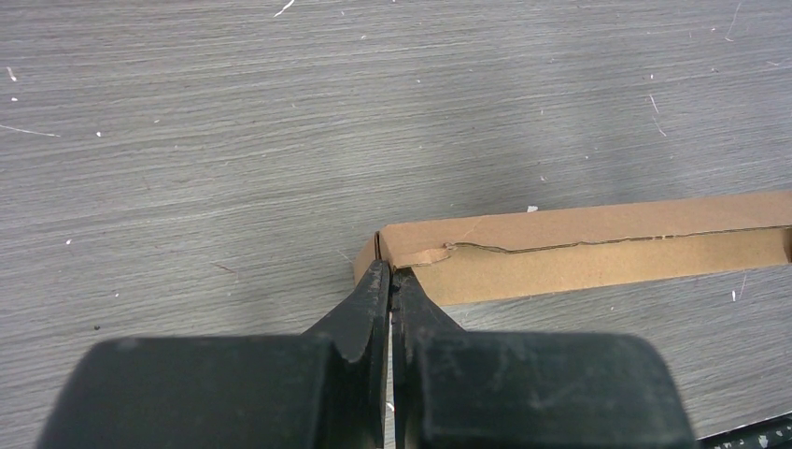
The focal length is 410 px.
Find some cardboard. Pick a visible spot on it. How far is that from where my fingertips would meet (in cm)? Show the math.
Where the fingertips would meet: pixel (389, 275), depth ≈ 14.9 cm
Cardboard: pixel (487, 257), depth ≈ 15.4 cm
Forward = object depth - fingertip depth = 15.4 - 14.9 = 0.5 cm
Right of the fingertips ≈ 3.8 cm
Down from the fingertips ≈ -0.6 cm
Total distance = √(forward² + right² + down²) = √(0.5² + 3.8² + (-0.6)²) = 3.9 cm
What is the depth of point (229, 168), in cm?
27.6
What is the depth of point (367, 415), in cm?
6.0
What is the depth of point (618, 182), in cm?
32.4
